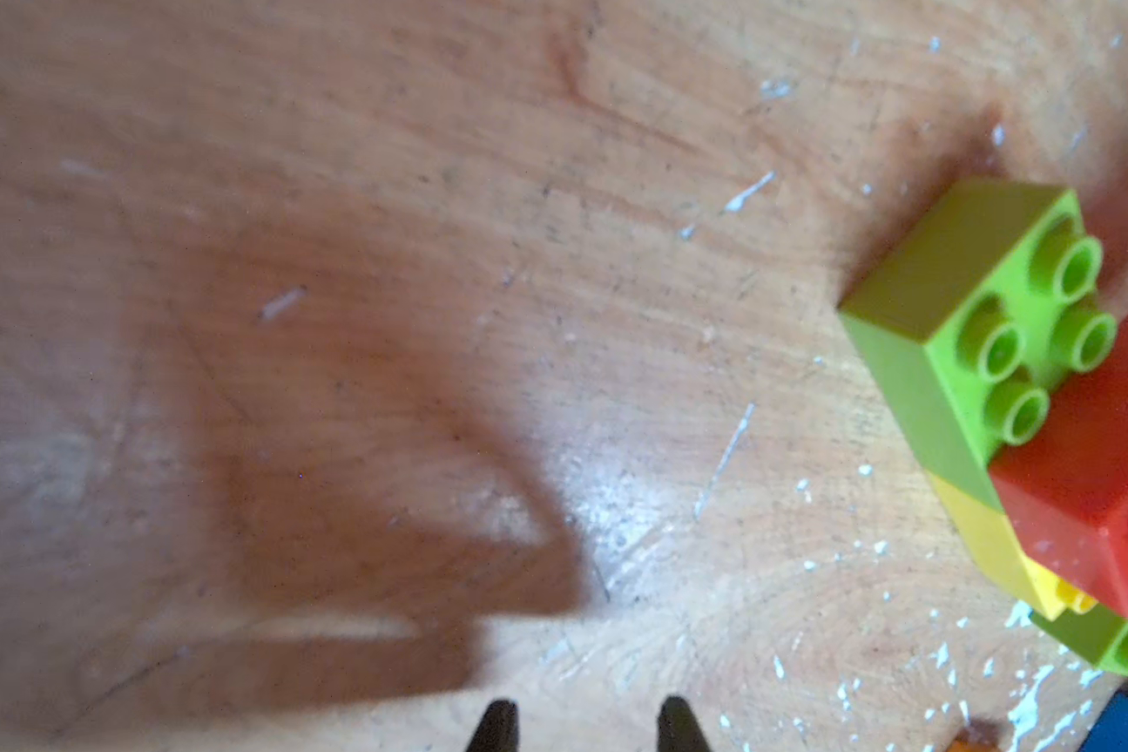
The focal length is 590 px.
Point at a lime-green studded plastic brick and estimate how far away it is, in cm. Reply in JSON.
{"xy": [975, 318], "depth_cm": 9.0}
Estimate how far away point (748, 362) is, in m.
0.10
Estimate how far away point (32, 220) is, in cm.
6.0
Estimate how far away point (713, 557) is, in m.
0.12
